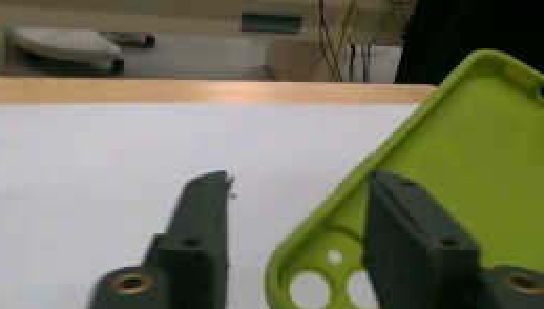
Out of the spot at (112, 221) and the spot at (177, 24), closest to the camera is the spot at (112, 221).
Looking through the camera, the spot at (154, 64) is about 1.99m away.
In this photo, of the spot at (66, 3) and the spot at (213, 305), the more distant one is the spot at (66, 3).
